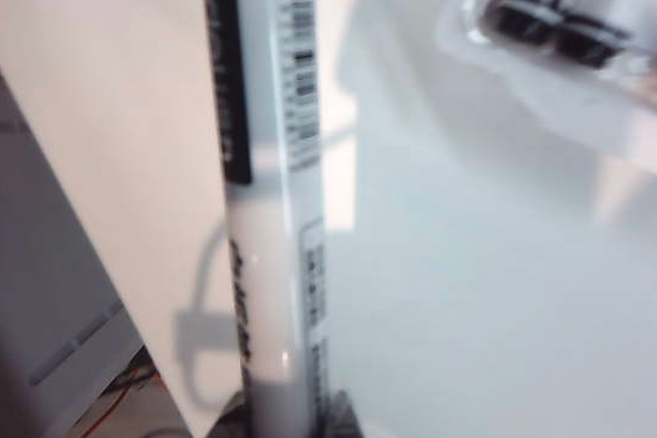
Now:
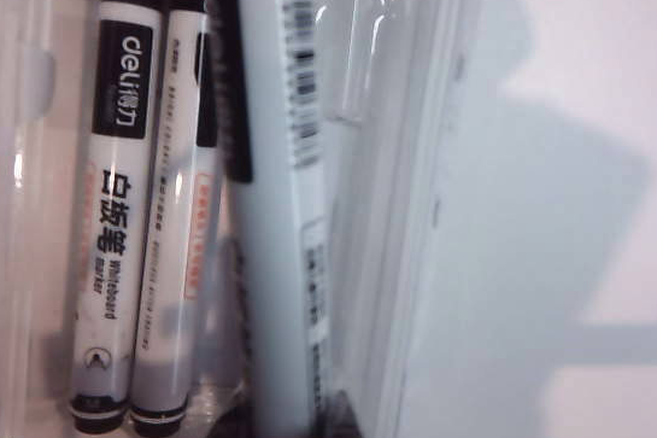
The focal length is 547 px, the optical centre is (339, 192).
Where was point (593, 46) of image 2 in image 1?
out of view
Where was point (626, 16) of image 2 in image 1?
out of view
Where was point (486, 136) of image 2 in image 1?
out of view
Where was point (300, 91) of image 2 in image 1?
on the gripper
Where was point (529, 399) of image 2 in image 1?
out of view
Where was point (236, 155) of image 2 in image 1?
on the gripper
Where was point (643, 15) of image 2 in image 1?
out of view
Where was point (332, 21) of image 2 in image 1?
out of view
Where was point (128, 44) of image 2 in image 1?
out of view
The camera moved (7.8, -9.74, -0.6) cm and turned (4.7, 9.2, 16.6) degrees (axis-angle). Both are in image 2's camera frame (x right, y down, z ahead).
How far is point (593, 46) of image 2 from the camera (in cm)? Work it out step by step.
Same point in image 1: out of view, so can't triangulate
Depth: about 15.4 cm
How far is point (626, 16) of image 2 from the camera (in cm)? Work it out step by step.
Same point in image 1: out of view, so can't triangulate
Depth: about 15.3 cm
